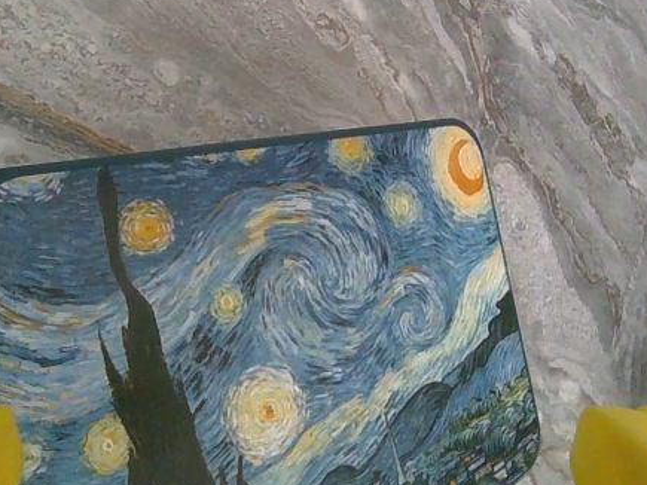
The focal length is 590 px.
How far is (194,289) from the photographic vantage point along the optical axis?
136 millimetres

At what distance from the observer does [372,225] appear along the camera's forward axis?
17.5 cm

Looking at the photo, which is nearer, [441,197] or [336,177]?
[336,177]

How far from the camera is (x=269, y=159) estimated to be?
0.504 ft

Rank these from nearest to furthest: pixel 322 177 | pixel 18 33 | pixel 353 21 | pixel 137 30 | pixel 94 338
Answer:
1. pixel 94 338
2. pixel 322 177
3. pixel 18 33
4. pixel 137 30
5. pixel 353 21

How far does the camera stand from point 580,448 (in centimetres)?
9.5

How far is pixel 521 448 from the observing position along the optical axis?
0.212 m

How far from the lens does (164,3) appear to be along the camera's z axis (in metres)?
0.222

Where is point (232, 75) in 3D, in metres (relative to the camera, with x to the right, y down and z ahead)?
(-0.038, -0.070, 0.240)

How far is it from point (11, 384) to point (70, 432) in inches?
0.62

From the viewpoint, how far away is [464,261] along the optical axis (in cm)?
20.3

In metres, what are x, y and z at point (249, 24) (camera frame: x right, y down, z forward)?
(-0.032, -0.094, 0.247)

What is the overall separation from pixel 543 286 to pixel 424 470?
221 millimetres

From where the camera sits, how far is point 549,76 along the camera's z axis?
1.326 ft

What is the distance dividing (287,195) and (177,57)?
0.102 m

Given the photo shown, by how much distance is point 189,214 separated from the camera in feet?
0.450

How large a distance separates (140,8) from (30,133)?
0.067 meters

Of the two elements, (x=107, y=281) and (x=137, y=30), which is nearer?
(x=107, y=281)

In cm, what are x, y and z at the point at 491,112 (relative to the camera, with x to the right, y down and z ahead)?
(10.1, -7.9, 35.5)

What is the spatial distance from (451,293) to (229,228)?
0.282 feet

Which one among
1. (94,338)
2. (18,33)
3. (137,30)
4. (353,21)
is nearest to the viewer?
(94,338)

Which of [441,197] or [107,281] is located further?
[441,197]

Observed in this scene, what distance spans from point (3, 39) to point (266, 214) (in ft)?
0.372
